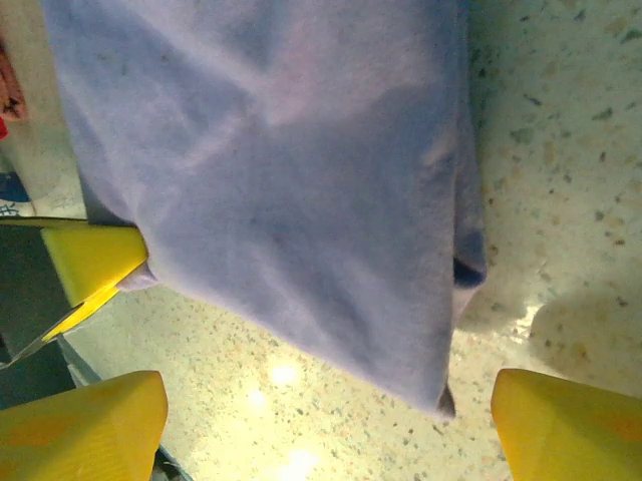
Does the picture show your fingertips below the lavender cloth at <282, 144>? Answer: Yes.
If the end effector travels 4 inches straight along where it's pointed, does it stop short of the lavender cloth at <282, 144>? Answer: No.
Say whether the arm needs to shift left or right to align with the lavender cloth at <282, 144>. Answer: left
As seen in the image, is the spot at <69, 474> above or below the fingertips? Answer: Below.
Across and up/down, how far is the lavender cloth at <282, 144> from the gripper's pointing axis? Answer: 0.5 inches left, 1.9 inches up.
